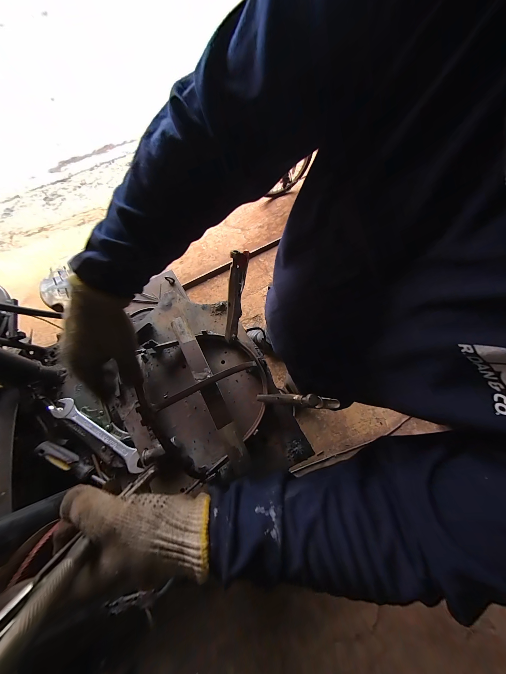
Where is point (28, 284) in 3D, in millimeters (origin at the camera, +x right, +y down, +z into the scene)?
(-1681, -392, 1646)

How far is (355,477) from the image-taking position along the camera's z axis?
226mm

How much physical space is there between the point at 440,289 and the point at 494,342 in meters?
0.04

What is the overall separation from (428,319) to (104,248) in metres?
0.30

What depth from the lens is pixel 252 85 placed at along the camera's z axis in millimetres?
171

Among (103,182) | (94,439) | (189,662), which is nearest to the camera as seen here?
(94,439)

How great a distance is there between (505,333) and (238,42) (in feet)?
0.91

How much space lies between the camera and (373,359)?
232 mm

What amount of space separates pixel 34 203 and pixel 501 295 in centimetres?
300.5

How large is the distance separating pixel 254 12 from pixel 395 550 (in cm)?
42.4

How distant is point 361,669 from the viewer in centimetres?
94.2

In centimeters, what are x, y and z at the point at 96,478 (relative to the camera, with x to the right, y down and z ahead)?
(-28.0, 25.4, 39.2)

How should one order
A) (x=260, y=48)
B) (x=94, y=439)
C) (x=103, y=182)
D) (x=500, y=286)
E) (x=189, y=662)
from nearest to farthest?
(x=500, y=286), (x=260, y=48), (x=94, y=439), (x=189, y=662), (x=103, y=182)

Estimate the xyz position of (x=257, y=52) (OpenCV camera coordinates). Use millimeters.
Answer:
(3, -213, 164)

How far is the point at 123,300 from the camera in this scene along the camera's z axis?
268 mm

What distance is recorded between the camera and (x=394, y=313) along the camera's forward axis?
0.20 meters

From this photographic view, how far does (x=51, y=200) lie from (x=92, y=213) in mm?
468

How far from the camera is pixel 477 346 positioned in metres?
0.14

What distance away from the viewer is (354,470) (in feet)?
0.77

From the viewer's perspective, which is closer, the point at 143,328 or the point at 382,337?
the point at 382,337

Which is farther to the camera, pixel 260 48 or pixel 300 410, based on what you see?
pixel 300 410

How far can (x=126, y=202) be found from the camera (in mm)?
226

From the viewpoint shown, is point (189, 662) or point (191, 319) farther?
point (189, 662)
